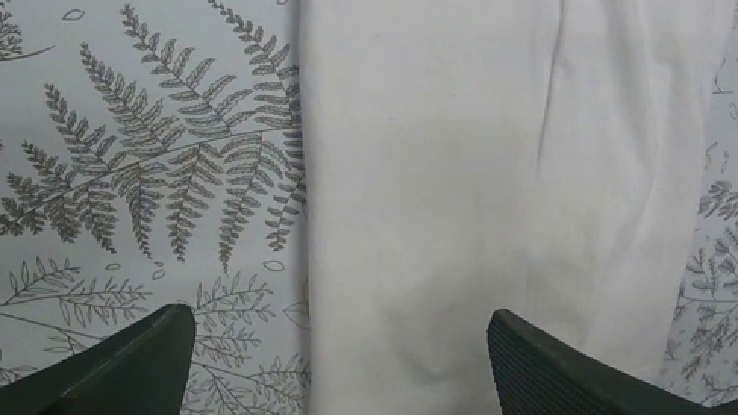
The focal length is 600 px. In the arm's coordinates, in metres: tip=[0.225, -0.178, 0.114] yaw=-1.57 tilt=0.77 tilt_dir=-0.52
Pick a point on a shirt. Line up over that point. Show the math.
Shirt: pixel (476, 155)
Where the gripper would land: (230, 245)
Offset right in the picture ~ 0.115 m
Offset up in the picture ~ 0.033 m
Picture right, in the arm's axes = (cos(yaw), sin(yaw)) = (cos(-1.57), sin(-1.57)) = (0.001, -1.000)
Picture up, in the arm's axes = (-sin(yaw), cos(yaw)) = (1.000, 0.001)
Move = offset right * picture right + offset up * picture up = 0.115 * (0.001, -1.000) + 0.033 * (1.000, 0.001) = (0.033, -0.115) m
Target = tip + move = (0.225, -0.178) + (0.033, -0.115) = (0.258, -0.293) m
Distance to move = sqrt(0.033**2 + (-0.115)**2) = 0.120 m
Lined up before moving (within 0.02 m)? 0.120 >= 0.02, so no
